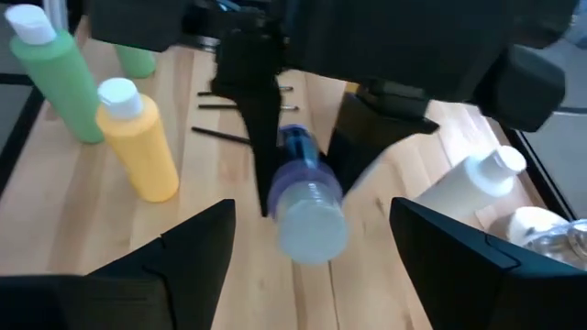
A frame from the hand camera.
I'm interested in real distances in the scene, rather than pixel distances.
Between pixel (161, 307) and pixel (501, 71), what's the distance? It's about 5.3 in.
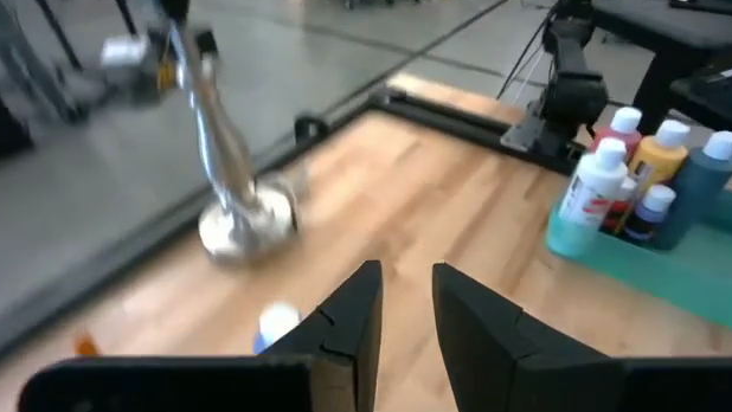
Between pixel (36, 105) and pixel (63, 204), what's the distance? It's about 46.6 in.
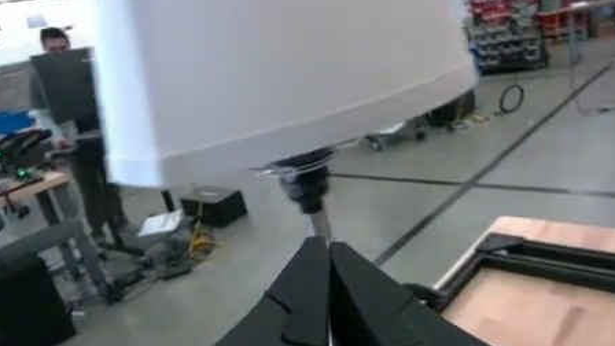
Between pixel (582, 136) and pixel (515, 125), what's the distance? It's about 24.8 in.
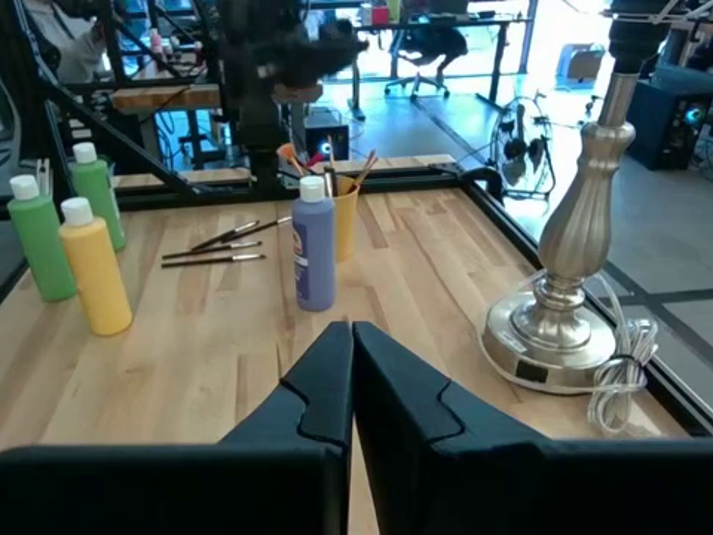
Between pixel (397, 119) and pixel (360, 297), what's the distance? It's about 137.3 in.
